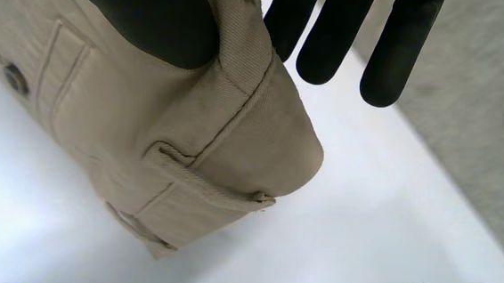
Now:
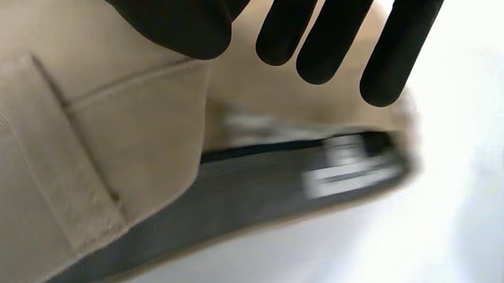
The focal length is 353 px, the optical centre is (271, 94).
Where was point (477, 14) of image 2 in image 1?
[391, 170]
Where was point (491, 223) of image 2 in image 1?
out of view
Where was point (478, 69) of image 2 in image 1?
[384, 227]
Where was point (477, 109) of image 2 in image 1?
[379, 267]
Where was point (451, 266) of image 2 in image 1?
out of view
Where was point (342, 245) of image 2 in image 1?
out of view
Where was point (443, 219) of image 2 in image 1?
out of view
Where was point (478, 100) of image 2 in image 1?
[381, 258]
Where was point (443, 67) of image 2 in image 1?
[354, 228]
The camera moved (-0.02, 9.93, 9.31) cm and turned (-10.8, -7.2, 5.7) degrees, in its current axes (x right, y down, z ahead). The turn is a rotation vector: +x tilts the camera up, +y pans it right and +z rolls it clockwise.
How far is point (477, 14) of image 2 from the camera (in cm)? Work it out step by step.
Same point in image 1: (391, 170)
Lens distortion: small
Corrected for the turn = (391, 170) rotated by (10.8, 7.2, -5.7) degrees = (444, 90)
Shift in y = 90 - 14 = 76 px
Pixels from centre = 90 - 94 = -4 px
Depth = (focal length * move down - pixels from centre * move ahead) / shift = (353 * 9.93 - (-4) * 9.31) / 76 = (3505.29 - (-37.24)) / 76 = 3542.53 / 76 = 46.6 cm
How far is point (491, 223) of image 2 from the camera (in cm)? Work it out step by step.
Same point in image 1: out of view, so can't triangulate
Depth ~ 28.1 cm
